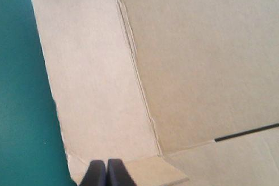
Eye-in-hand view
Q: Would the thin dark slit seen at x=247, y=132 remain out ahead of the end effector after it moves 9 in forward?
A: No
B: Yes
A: A
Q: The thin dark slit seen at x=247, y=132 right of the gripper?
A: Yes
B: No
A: A
